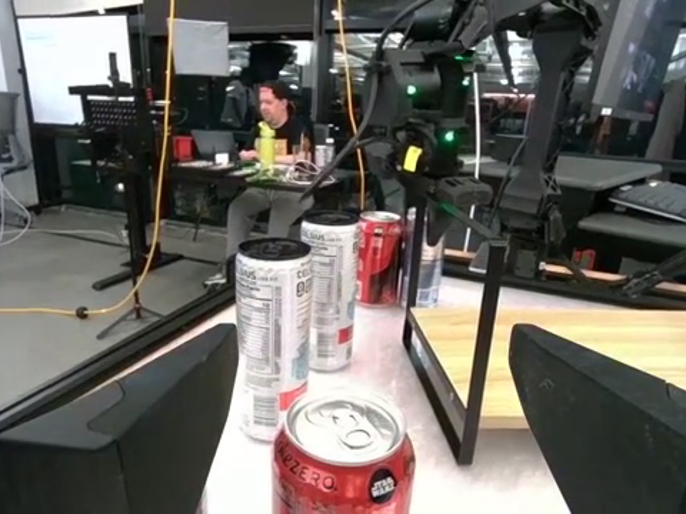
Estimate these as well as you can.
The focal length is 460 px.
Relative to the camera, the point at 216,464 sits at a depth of 0.35 meters.
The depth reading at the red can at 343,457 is 0.21 meters.
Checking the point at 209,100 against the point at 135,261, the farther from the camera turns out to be the point at 209,100.
